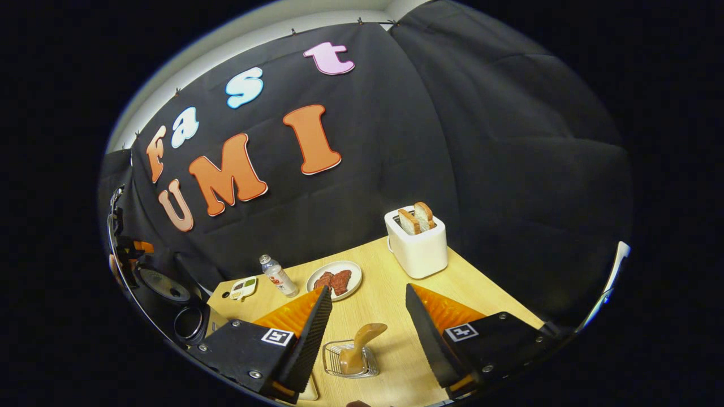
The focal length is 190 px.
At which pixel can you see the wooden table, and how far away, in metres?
[396,294], 0.434 metres

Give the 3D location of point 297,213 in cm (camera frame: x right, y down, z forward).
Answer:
(-27.6, 2.8, 71.8)

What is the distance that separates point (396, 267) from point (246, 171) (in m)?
0.709

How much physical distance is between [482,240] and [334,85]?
39.67 inches

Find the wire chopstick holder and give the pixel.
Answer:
[350,358]

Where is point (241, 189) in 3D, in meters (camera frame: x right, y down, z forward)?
(-0.521, -0.089, 0.635)

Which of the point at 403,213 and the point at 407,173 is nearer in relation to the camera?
the point at 403,213

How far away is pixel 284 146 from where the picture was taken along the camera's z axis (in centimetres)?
61.6

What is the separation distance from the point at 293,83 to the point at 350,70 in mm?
246

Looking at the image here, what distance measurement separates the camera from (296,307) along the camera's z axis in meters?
0.103

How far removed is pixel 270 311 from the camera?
1.560ft

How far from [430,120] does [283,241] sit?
89.8cm

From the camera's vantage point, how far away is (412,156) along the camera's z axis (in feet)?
2.319

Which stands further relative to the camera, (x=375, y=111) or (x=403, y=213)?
(x=375, y=111)

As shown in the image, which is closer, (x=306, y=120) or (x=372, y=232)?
(x=306, y=120)

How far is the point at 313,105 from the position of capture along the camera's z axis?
0.579 meters

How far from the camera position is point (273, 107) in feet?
1.793

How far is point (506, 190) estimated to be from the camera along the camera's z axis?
19.99 inches

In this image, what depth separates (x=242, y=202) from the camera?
0.656 m
